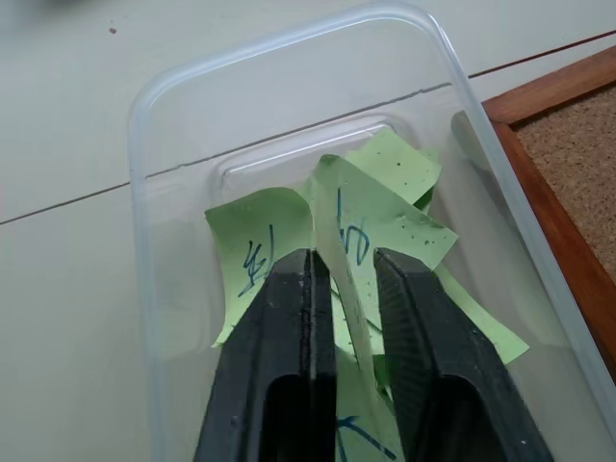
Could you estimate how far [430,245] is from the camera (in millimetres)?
155

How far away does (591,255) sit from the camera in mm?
161

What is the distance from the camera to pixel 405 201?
161 mm

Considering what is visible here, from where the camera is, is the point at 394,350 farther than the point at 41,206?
No

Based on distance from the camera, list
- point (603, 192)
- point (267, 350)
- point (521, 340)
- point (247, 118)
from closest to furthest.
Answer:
point (267, 350)
point (521, 340)
point (603, 192)
point (247, 118)

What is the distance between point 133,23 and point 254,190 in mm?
166

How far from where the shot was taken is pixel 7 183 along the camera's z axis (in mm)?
231

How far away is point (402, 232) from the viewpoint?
6.19 inches

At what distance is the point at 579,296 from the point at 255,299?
5.85 inches

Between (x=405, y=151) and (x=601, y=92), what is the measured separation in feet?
0.34

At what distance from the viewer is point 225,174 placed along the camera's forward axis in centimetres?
19.9

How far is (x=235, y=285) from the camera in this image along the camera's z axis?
166 mm

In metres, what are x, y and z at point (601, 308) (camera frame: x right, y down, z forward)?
(0.119, 0.030, 0.152)

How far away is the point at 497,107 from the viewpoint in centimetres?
18.9

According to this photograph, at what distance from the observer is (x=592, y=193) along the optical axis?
0.17m

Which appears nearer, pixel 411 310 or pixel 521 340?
pixel 411 310

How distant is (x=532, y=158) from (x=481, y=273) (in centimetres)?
6.6

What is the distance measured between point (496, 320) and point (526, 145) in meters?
0.09

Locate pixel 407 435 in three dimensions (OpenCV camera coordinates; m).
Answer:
(0.018, 0.036, 0.067)

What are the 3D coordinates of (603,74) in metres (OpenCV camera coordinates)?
(0.147, -0.079, 0.185)

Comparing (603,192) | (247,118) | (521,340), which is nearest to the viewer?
(521,340)

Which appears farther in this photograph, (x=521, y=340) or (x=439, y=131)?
(x=439, y=131)

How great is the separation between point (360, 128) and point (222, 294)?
10.7cm
